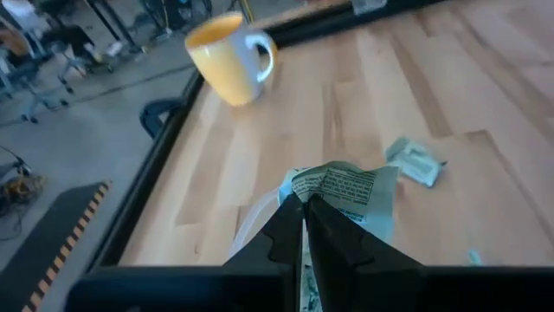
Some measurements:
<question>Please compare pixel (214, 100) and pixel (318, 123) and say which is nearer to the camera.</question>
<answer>pixel (318, 123)</answer>
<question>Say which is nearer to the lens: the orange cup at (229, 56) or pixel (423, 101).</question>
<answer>pixel (423, 101)</answer>
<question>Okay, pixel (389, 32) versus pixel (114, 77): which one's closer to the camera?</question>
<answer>pixel (389, 32)</answer>
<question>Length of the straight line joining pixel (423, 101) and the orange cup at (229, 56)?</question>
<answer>0.230 metres</answer>
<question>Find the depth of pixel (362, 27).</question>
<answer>0.449 metres</answer>
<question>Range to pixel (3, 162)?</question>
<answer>2.808 metres</answer>
